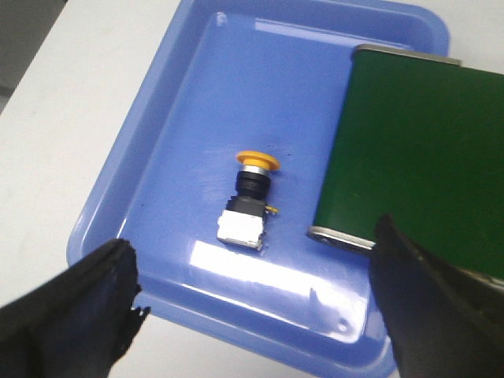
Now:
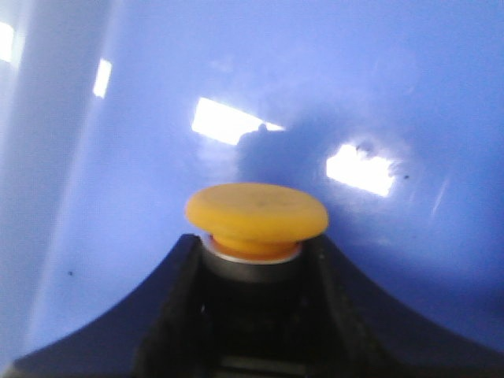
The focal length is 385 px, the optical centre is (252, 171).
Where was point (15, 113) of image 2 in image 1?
[136, 129]
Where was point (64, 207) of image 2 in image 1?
[144, 176]
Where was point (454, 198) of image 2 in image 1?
[313, 162]
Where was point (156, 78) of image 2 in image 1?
[189, 123]
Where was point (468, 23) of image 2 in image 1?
[310, 99]
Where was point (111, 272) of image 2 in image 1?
[162, 205]
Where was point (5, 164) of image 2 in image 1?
[128, 148]
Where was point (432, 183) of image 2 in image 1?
[303, 157]
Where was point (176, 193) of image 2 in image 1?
[195, 168]
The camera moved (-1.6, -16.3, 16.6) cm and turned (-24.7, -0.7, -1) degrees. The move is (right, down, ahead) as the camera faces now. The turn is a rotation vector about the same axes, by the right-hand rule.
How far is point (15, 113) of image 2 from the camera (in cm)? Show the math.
Match in image 1: (136, 129)
Lens distortion: small
Corrected for the turn = (136, 129) rotated by (24.7, 0.7, 1) degrees = (126, -62)
Shift in y = -62 − 113 = -175 px
Pixels from centre = -62 − 171 = -233 px
Depth = (focal length × move down − pixels from centre × move ahead) / shift = (385 × (-16.3) − (-233) × 16.6) / (-175) = (-6275.5 − (-3867.8)) / (-175) = -2407.7 / (-175) = 13.8 cm
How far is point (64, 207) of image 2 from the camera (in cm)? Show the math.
Match in image 1: (144, 176)
Lens distortion: small
Corrected for the turn = (144, 176) rotated by (24.7, 0.7, 1) degrees = (141, -2)
Shift in y = -2 − 207 = -209 px
Pixels from centre = -2 − 171 = -173 px
Depth = (focal length × move down − pixels from centre × move ahead) / shift = (385 × (-16.3) − (-173) × 16.6) / (-209) = (-6275.5 − (-2871.8)) / (-209) = -3403.7 / (-209) = 16.3 cm
